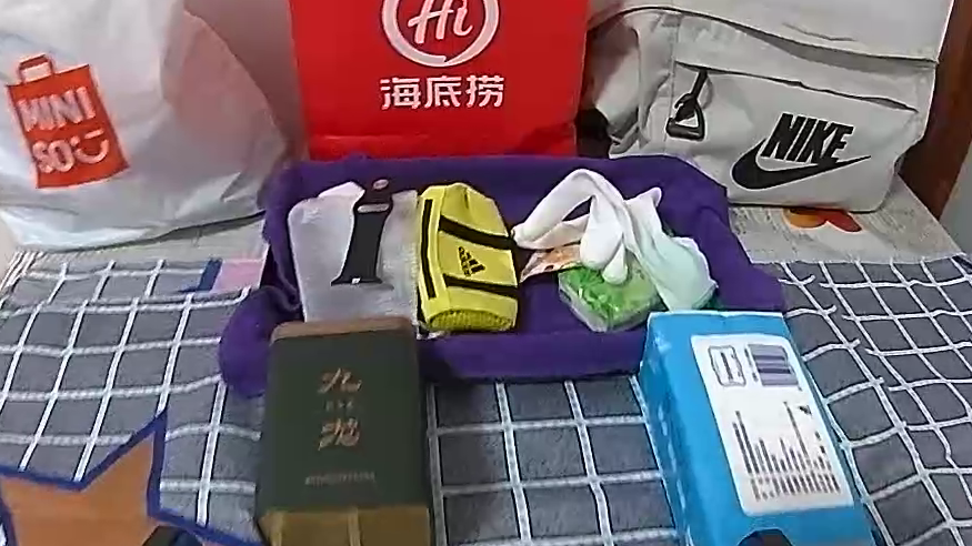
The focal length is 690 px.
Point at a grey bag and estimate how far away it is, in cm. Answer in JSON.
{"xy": [769, 99], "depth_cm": 50.7}
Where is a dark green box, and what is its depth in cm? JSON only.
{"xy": [349, 454], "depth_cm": 30.0}
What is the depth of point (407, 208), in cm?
43.5
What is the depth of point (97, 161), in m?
0.42
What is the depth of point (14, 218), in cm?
48.5
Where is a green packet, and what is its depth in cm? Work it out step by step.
Position in the image: (605, 295)
Endpoints: (571, 310), (648, 277)
Size in pixels = sqrt((648 - 571)^2 + (310 - 277)^2) = 84 px
Actual size ≈ 5.5 cm
Distance from the camera = focal length * actual size / size in pixels = 690 * 5.5 / 84 = 45.2 cm
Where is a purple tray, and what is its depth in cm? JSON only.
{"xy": [733, 266], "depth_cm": 46.5}
